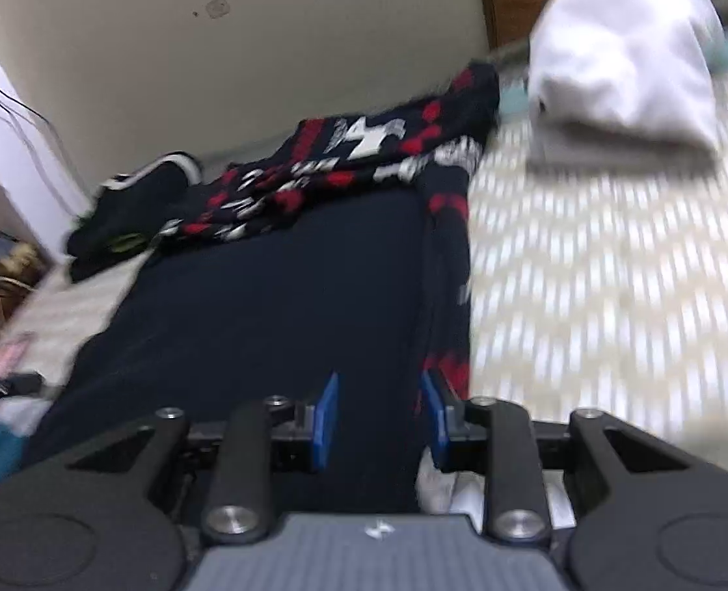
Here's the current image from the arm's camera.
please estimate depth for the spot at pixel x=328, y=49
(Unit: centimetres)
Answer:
roughly 49.5 centimetres
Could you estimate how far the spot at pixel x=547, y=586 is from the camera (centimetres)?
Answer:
roughly 4.5 centimetres
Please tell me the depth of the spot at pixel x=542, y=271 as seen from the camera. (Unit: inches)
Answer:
roughly 8.7 inches
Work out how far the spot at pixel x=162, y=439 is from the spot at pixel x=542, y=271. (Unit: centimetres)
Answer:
roughly 18.9 centimetres
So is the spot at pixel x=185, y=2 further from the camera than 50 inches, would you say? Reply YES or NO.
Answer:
NO
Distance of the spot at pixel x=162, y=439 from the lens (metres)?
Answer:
roughly 0.081 metres
